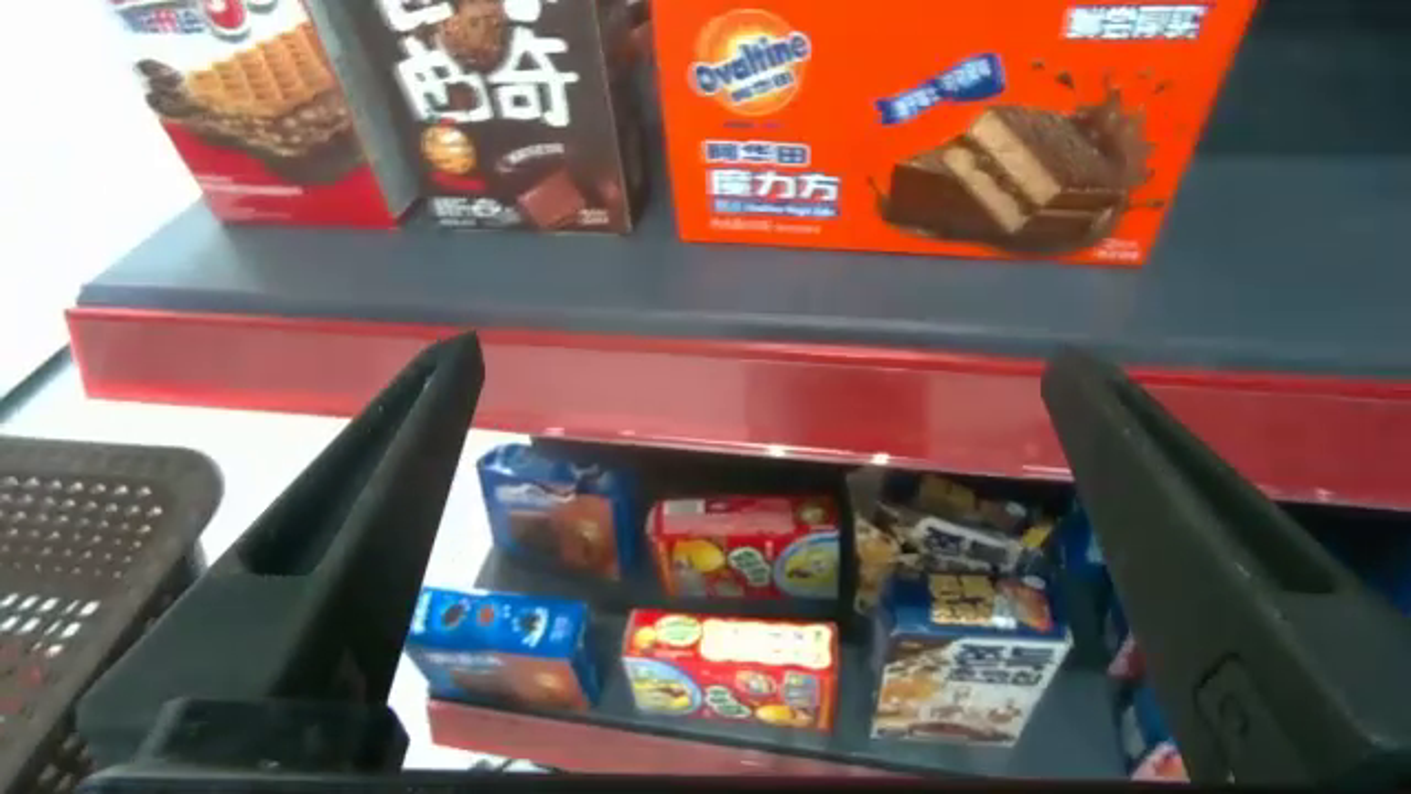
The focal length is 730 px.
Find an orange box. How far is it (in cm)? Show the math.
Position in the image: (949, 129)
Edge pixels: (666, 132), (1198, 132)
Span in the image = 1198 - 666 = 532 px
Physical span: about 17.1 cm
Distance from the camera = focal length * physical span / span in the image = 730 * 17.1 / 532 = 23.5 cm
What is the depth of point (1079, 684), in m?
0.55
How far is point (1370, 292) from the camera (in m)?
0.24
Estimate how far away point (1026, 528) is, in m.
0.49
